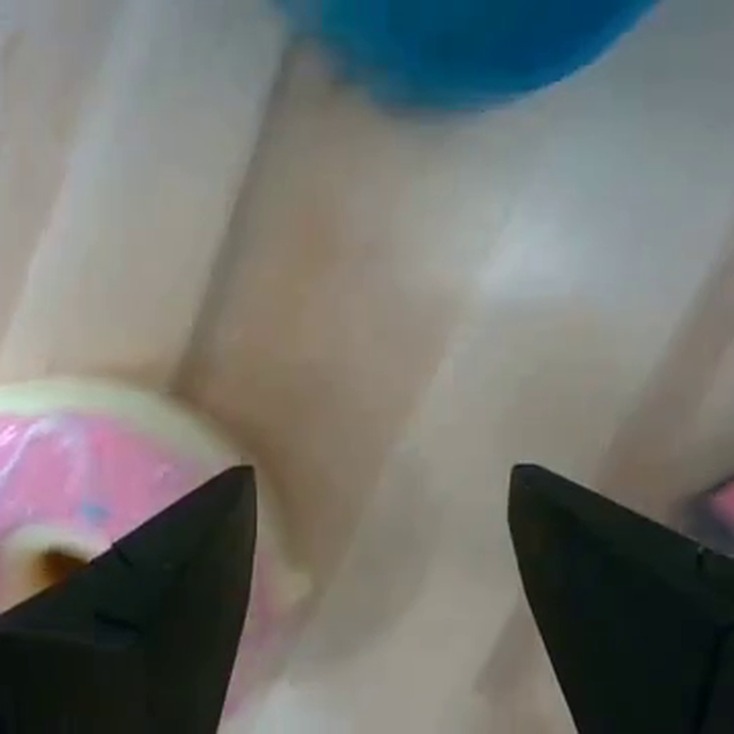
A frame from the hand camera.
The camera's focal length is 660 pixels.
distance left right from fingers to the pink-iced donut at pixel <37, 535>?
That's 0.066 m left.
